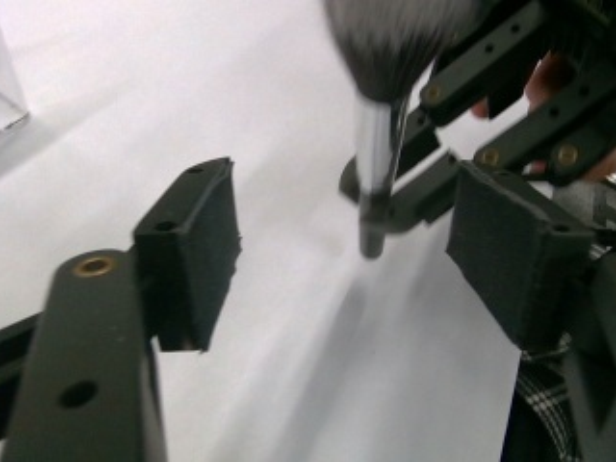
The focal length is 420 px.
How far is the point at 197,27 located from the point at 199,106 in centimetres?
8.2

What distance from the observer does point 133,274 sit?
0.256 ft

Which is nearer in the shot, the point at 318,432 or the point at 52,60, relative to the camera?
the point at 318,432

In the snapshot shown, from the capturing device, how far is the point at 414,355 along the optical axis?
21.0cm

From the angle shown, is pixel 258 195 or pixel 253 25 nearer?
pixel 258 195

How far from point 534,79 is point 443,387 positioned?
0.149 m

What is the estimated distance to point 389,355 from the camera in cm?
20.7

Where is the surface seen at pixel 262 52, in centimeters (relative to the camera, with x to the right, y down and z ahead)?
(-3.3, -13.2, 31.1)

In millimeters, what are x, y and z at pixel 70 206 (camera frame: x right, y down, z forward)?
(-115, -12, 206)

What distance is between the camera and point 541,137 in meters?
0.134

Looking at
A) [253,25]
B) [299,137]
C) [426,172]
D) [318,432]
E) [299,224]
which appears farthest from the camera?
[253,25]

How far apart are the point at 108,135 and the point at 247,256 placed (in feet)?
0.345

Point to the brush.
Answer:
(378, 145)

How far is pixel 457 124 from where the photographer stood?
13.46 inches

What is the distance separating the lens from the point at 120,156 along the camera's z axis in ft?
0.753

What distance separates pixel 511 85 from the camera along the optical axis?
0.572 ft

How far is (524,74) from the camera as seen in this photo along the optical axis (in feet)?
0.564

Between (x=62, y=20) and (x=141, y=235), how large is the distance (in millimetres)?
271
